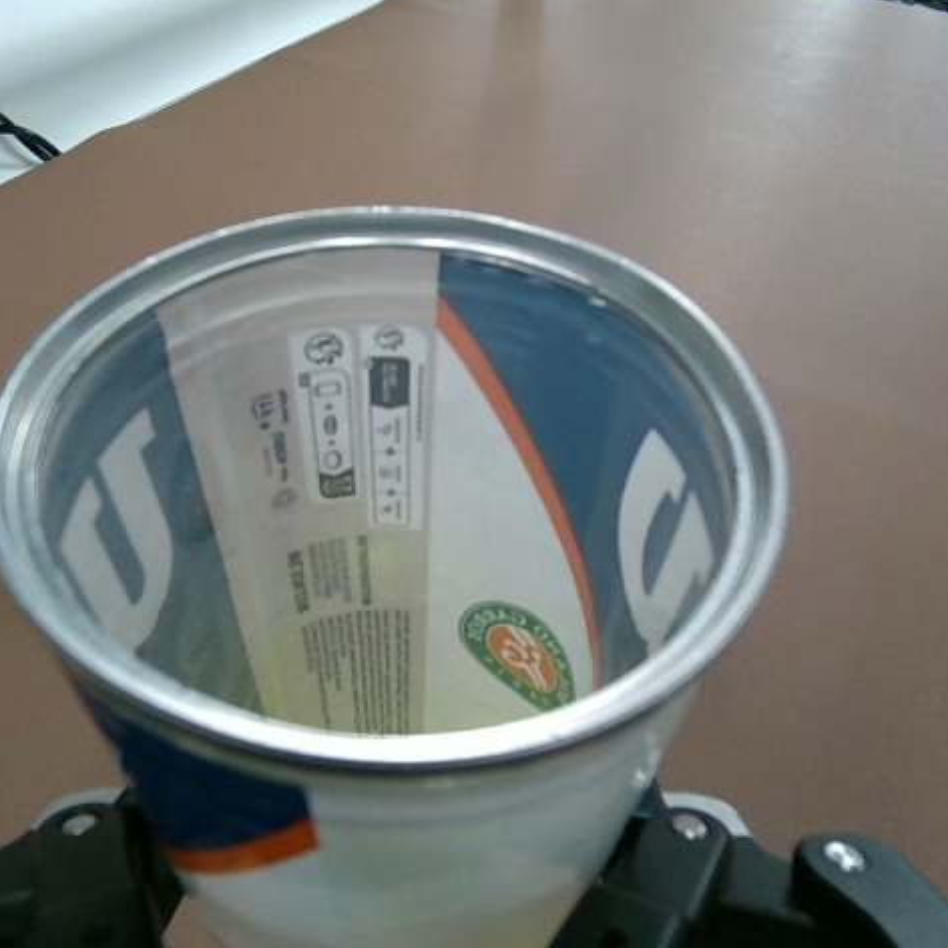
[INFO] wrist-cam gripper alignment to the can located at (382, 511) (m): left 0.006, up 0.053
